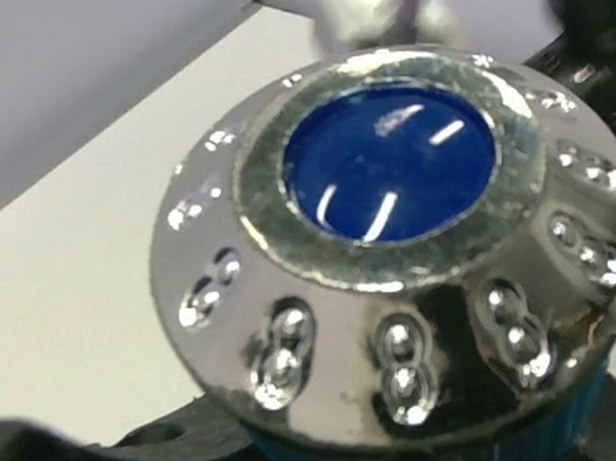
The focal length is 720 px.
**Question:** camera to the surface at (90, 274) distance pls
Answer in centimetres. No need to be exact. Write numbers in words.
**Answer:** Seventy-two centimetres.

**Question:** Check if the surface at (301, 184) is closer to camera than the surface at (42, 297). Return a boolean.
**Answer:** True

**Question:** Is the surface at (220, 27) nearer the camera than the surface at (188, 226) is? Return a boolean.
**Answer:** False

**Question:** Give the 3D distance separating the surface at (376, 221) and the surface at (301, 184). Answer in centimetres. No need to be exact. Write numbers in words.
**Answer:** One centimetre.

